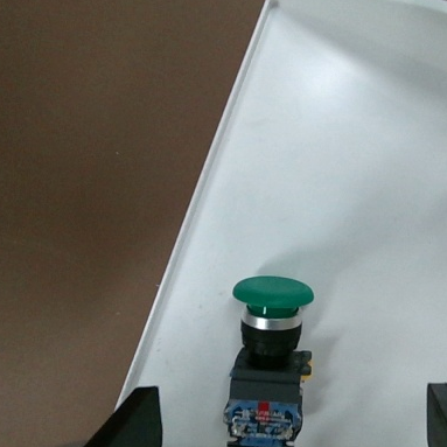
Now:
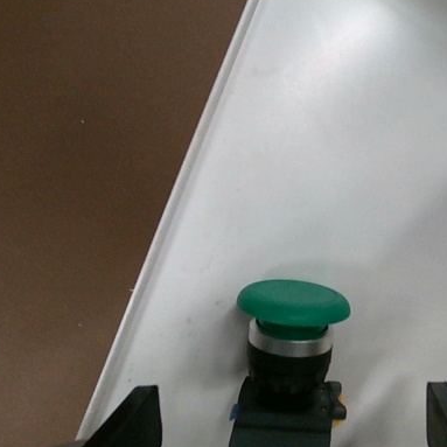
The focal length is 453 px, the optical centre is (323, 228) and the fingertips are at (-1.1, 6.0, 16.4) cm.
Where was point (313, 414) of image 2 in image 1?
[288, 371]
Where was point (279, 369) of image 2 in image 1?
[263, 339]
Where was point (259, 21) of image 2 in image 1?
[249, 85]
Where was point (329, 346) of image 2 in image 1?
[299, 321]
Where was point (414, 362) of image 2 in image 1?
[365, 334]
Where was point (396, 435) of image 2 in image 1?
[352, 388]
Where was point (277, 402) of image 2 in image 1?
[262, 362]
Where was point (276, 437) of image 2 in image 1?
[261, 387]
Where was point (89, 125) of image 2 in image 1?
[122, 156]
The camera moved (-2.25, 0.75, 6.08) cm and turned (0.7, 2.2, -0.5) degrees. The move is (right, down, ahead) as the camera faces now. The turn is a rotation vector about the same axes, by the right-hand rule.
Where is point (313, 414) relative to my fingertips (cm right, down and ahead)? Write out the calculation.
Match in image 1: (288, 371)
Lens distortion: small
Without the rotation = (288, 371) rotated by (-0.7, -2.2, 0.5) degrees = (269, 377)
Parallax in x = 269 - 313 = -44 px
Pixels from centre = 269 - 323 = -54 px
Depth = (focal length × move right - pixels from centre × move ahead) / parallax = (453 × (-2.25) - (-54) × 6.08) / (-44) = (-1019.25 - (-328.32)) / (-44) = -690.93 / (-44) = 15.7 cm
Right of the camera = (x - centre x) × depth / focal length = (313 - 323) × 15.7 / 453 = -0.3 cm
Down from the camera = (y - centre y) × depth / focal length = (414 - 228) × 15.7 / 453 = 6.4 cm
Offset = (right, down, depth) - fingertips = (-0.3, 6.4, 15.7) - (-1.1, 6.0, 16.4) = (0.8, 0.4, -0.7) cm
Between the fingers? yes
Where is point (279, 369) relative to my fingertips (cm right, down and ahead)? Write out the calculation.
Match in image 1: (263, 339)
Lens distortion: small
Without the rotation = (263, 339) rotated by (-0.7, -2.2, 0.5) degrees = (244, 345)
Parallax in x = 244 - 279 = -35 px
Pixels from centre = 244 - 323 = -79 px
Depth = (focal length × move right - pixels from centre × move ahead) / parallax = (453 × (-2.25) - (-79) × 6.08) / (-35) = (-1019.25 - (-480.32)) / (-35) = -538.93 / (-35) = 15.4 cm
Right of the camera = (x - centre x) × depth / focal length = (279 - 323) × 15.4 / 453 = -1.5 cm
Down from the camera = (y - centre y) × depth / focal length = (369 - 228) × 15.4 / 453 = 4.8 cm
Offset = (right, down, depth) - fingertips = (-1.5, 4.8, 15.4) - (-1.1, 6.0, 16.4) = (-0.4, -1.2, -1.0) cm
Between the fingers? maybe
